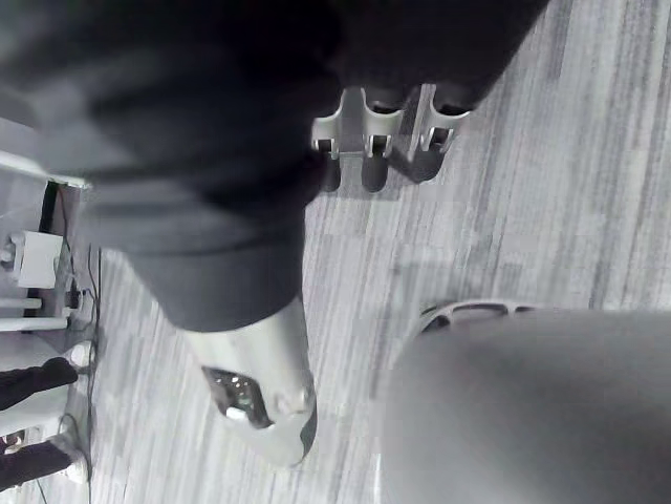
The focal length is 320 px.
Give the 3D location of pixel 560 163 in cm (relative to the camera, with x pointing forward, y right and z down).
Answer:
(51.5, 37.9, -16.4)

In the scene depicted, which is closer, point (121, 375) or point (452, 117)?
point (452, 117)

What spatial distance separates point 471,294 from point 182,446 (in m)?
0.843

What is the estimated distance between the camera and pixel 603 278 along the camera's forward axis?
1.517 ft

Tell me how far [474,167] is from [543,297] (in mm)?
252

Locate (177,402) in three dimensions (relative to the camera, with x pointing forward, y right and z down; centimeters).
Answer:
(91.1, -41.7, 39.0)

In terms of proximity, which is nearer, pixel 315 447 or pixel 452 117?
pixel 452 117

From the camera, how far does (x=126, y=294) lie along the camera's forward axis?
1.129 meters

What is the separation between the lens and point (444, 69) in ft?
0.224

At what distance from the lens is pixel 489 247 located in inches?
21.40

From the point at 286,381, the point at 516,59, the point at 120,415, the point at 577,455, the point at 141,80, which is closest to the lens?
the point at 141,80

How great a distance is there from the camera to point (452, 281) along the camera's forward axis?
1.861 feet

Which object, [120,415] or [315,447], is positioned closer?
[315,447]

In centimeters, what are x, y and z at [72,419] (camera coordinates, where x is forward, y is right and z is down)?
(119.8, -94.3, 57.8)

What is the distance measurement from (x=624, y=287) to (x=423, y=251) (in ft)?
0.947

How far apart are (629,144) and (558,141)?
9.2 centimetres

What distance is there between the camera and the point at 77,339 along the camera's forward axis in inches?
49.74

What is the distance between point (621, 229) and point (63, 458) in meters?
1.758

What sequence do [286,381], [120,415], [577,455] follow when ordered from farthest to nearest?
[120,415]
[577,455]
[286,381]

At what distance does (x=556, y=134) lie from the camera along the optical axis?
0.526 metres

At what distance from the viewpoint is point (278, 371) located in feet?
0.197

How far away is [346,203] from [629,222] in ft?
1.546

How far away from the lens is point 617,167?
475mm
